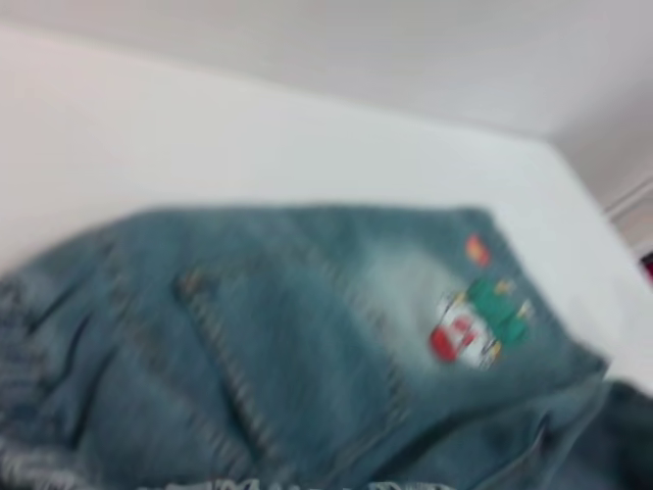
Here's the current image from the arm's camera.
- Depth to the spot at pixel column 53, row 16, please.
- 0.357 m, roughly.
- Distance of the spot at pixel column 331, row 236 from the lens?
- That's 0.401 m.
- Of the spot at pixel column 372, row 413 and the spot at pixel column 62, row 370, which one is farther from the camera?
- I'd go with the spot at pixel column 372, row 413.
- is the spot at pixel column 589, row 219 closer than 0.4 m to the camera
- no
